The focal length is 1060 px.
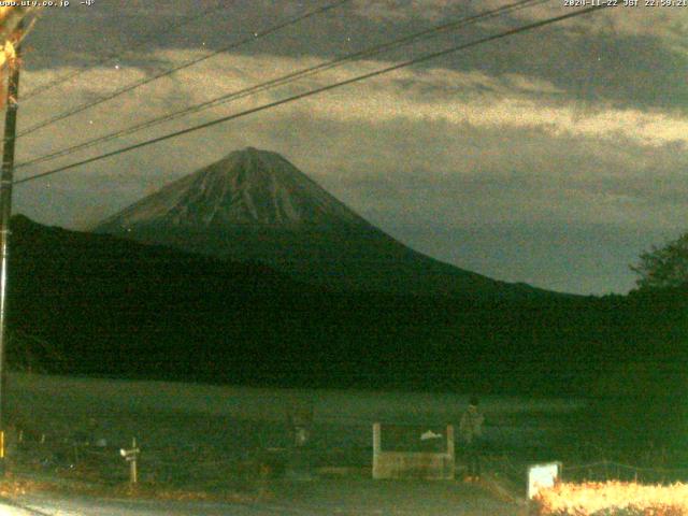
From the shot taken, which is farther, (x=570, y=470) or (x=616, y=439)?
(x=616, y=439)

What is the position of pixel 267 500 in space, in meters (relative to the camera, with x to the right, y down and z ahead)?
(-1.23, 3.89, 16.95)

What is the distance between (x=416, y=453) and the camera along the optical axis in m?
20.8

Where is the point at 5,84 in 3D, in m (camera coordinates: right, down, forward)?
(-5.57, -2.86, 17.39)

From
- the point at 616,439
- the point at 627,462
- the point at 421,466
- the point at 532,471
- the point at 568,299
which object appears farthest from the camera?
the point at 568,299

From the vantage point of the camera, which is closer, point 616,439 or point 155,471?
point 155,471

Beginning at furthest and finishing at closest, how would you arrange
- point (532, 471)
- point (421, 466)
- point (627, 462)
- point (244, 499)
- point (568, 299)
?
point (568, 299) > point (627, 462) > point (421, 466) > point (244, 499) > point (532, 471)

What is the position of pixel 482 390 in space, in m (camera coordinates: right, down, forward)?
(9.28, 8.92, 70.94)

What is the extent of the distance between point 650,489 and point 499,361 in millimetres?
64517

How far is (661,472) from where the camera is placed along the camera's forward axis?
19.6 m

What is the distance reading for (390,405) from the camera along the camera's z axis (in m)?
57.9

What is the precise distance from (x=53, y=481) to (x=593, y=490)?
11.2m

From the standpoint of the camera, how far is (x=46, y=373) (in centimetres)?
7131

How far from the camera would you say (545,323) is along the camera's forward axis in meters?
75.6

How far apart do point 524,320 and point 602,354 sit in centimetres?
922

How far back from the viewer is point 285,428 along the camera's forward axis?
40.9 metres

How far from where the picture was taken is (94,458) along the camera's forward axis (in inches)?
955

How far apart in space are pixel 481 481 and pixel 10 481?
8.80 meters

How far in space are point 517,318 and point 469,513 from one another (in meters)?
63.3

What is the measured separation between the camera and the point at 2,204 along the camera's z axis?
2052 cm

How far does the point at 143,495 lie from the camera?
1783 cm

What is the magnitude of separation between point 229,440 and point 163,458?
396 inches

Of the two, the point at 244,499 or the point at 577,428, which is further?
the point at 577,428
